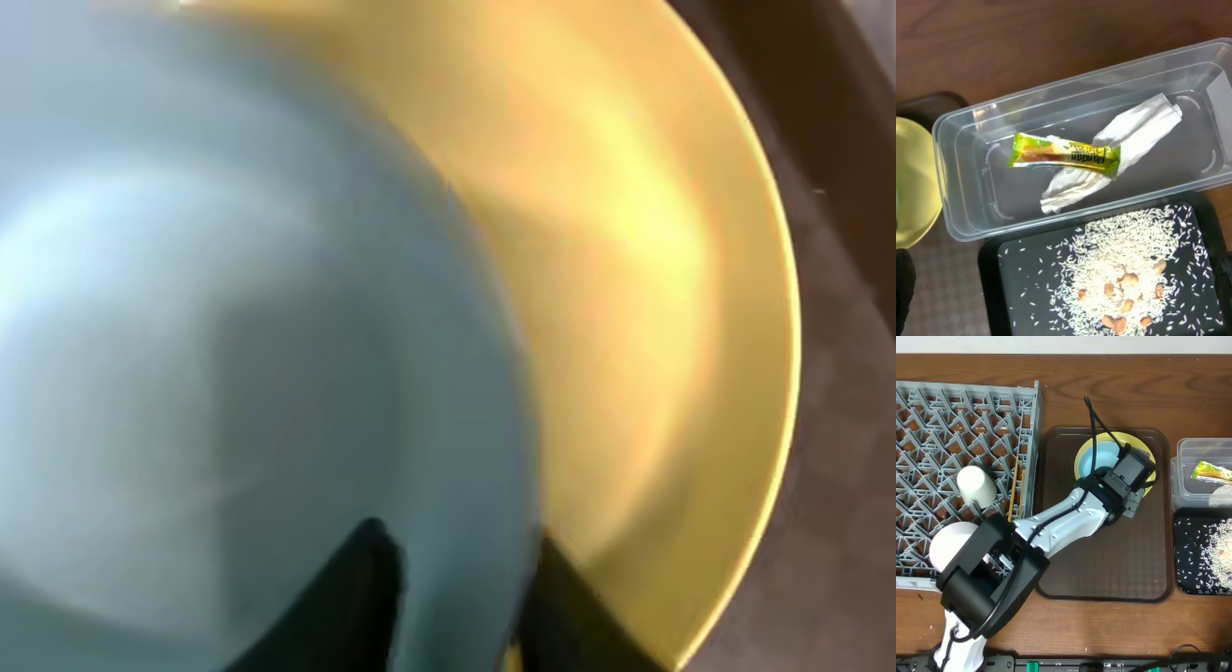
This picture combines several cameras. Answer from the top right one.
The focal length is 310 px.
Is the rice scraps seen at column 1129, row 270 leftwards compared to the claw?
no
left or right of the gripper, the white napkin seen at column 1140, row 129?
right
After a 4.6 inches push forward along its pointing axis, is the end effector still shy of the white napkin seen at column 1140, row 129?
yes
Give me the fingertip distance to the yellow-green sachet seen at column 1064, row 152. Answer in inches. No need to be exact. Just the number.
11
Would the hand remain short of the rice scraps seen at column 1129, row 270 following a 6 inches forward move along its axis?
yes
